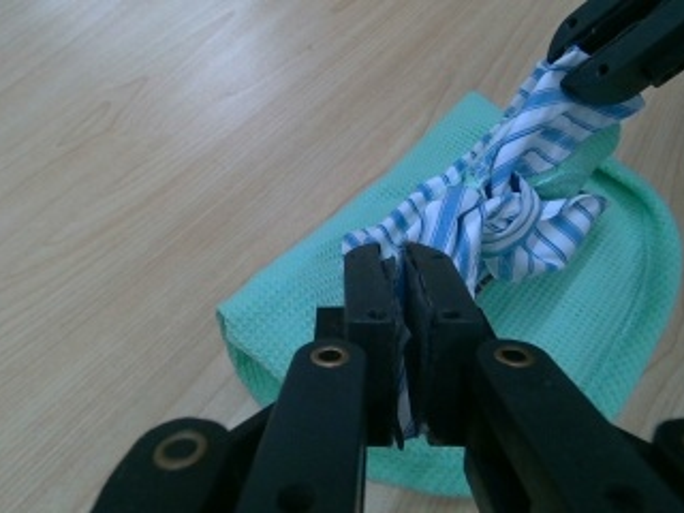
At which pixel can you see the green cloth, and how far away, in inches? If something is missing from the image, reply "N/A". (578,311), 7.0 in
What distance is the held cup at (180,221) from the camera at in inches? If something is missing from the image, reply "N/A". N/A
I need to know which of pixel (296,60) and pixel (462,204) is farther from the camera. pixel (296,60)
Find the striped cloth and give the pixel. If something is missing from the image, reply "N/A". (499,204)
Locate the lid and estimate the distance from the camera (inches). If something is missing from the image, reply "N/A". N/A
